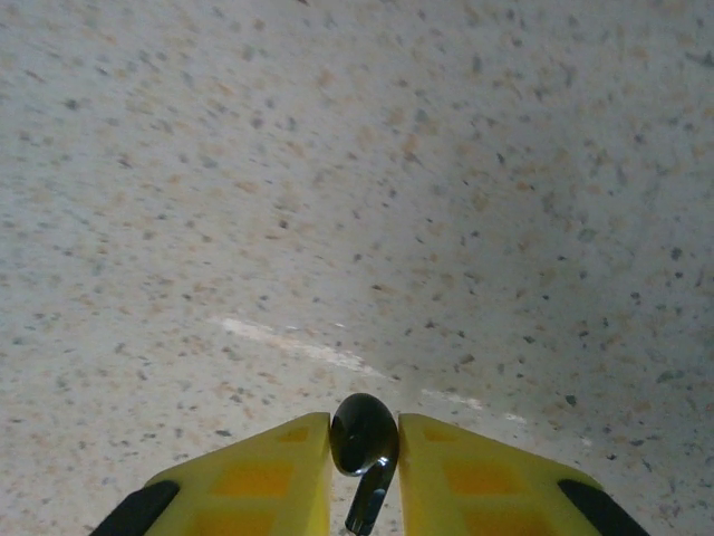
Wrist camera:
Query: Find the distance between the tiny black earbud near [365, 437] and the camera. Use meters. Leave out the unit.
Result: 0.080
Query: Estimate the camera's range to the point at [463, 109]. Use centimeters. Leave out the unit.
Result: 9.8
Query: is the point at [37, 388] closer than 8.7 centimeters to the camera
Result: no
